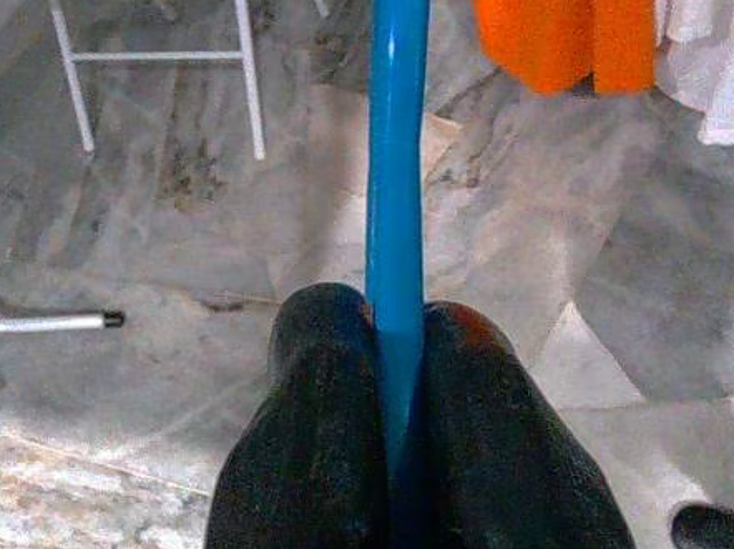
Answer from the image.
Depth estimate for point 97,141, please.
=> 1348 mm
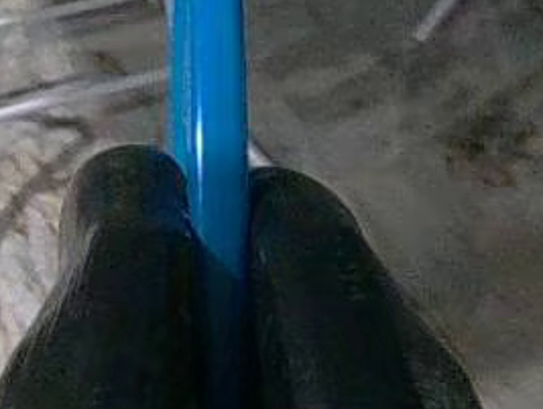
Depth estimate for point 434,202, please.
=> 1176 mm
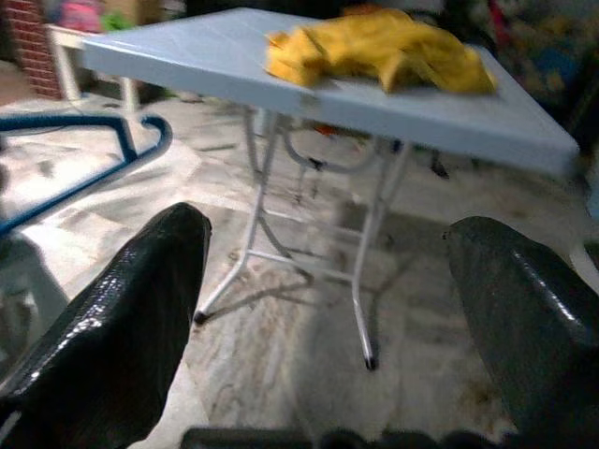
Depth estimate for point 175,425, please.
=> 847 mm
